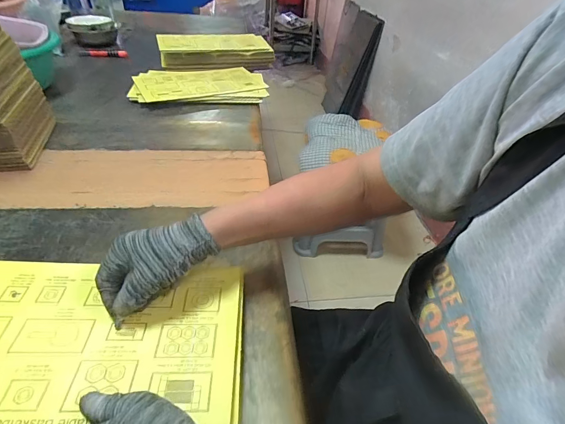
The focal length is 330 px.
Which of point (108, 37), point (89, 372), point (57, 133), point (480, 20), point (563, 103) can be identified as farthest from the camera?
point (480, 20)

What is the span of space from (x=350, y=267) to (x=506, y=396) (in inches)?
42.51

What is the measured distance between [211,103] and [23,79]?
352mm

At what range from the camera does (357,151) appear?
3.551 feet

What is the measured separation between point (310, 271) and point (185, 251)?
91.3 cm

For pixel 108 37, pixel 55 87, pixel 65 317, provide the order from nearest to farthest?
pixel 65 317
pixel 55 87
pixel 108 37

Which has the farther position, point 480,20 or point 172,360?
point 480,20

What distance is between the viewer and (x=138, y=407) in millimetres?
250

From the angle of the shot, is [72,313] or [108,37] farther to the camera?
[108,37]

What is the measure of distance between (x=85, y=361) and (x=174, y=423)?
117 mm

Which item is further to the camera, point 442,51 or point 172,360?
point 442,51

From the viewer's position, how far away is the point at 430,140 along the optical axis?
28.0cm

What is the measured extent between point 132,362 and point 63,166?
392 mm

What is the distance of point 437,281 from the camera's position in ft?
0.812

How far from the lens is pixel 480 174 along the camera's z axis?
24.2cm

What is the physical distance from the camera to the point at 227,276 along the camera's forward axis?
387 mm

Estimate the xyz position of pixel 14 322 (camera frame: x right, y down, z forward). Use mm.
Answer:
(-263, 108, 322)

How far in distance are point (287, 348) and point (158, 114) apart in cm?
57.3

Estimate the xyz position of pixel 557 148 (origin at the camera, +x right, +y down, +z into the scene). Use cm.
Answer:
(15.3, -3.5, 18.3)

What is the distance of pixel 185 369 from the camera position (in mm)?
307

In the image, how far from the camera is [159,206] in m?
0.500

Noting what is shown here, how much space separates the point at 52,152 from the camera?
1.852ft

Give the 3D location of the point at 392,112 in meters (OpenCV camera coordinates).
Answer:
(0.571, -0.519, 1.717)
